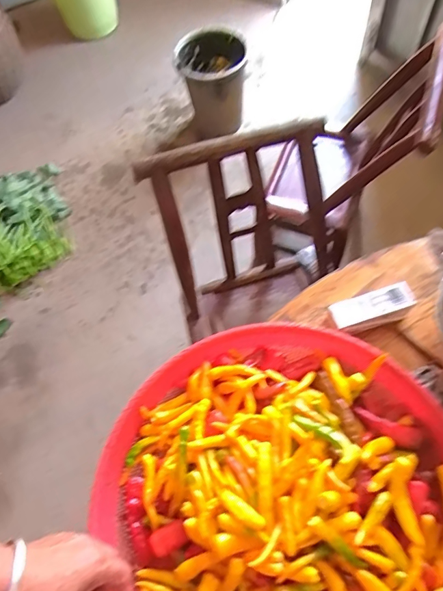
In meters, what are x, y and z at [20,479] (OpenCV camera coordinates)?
(-0.560, 0.514, 1.207)

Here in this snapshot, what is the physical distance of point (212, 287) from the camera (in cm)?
108.4

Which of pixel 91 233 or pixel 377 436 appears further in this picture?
pixel 91 233

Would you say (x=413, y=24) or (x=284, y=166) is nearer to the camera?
(x=284, y=166)

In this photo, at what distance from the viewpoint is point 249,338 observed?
0.632 metres

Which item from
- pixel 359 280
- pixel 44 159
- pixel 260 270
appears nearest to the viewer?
pixel 359 280

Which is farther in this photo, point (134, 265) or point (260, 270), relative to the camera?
point (134, 265)

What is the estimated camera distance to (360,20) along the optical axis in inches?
86.91

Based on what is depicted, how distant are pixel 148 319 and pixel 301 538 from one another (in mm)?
1021

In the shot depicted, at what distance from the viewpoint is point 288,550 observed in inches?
18.82

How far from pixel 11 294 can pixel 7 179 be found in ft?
1.420

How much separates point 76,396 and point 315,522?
0.995m

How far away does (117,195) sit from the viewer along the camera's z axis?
1.662 metres

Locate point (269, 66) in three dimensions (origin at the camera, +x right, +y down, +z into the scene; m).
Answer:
(0.216, -1.026, 1.938)

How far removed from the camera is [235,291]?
110.0cm

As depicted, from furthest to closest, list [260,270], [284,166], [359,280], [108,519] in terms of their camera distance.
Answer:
[284,166] > [260,270] > [359,280] > [108,519]

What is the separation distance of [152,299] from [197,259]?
7.93 inches

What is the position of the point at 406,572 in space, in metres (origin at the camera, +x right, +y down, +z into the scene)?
(0.209, 0.313, 0.488)

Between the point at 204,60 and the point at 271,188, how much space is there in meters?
0.739

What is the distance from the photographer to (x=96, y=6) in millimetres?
2072

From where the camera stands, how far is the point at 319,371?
2.052 feet

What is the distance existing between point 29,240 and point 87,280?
24.7 centimetres

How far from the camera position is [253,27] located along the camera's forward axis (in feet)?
6.810
